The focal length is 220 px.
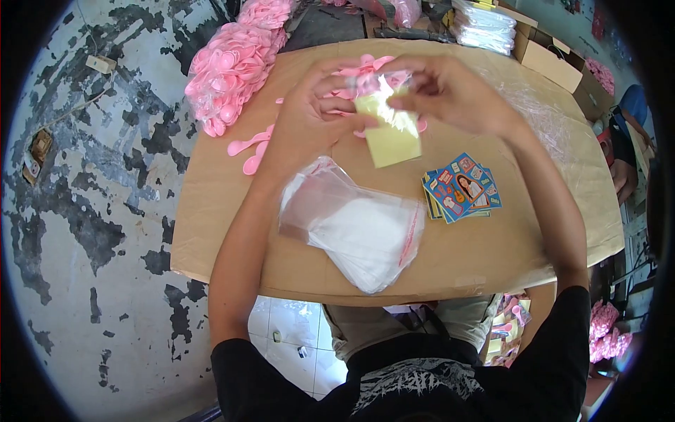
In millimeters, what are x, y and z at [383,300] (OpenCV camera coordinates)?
(64, 117, 250)

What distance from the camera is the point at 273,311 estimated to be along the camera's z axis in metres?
1.070

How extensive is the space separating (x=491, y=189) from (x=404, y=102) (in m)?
0.165

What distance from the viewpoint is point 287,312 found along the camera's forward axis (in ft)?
3.447

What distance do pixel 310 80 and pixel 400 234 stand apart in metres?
0.197

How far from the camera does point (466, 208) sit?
22.8cm

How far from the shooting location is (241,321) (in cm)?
25.3

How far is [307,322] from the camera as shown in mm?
1046

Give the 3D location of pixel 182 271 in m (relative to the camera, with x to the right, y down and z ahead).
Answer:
(-0.293, 0.124, 0.331)

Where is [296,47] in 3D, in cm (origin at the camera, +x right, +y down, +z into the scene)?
(-11.2, -49.1, 52.2)

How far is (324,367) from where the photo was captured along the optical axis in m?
0.946

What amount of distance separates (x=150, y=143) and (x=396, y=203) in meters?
1.000

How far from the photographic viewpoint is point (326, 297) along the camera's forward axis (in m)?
0.266

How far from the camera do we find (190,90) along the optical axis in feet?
1.063

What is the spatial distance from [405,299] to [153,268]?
3.286 feet

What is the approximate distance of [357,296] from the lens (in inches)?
10.06
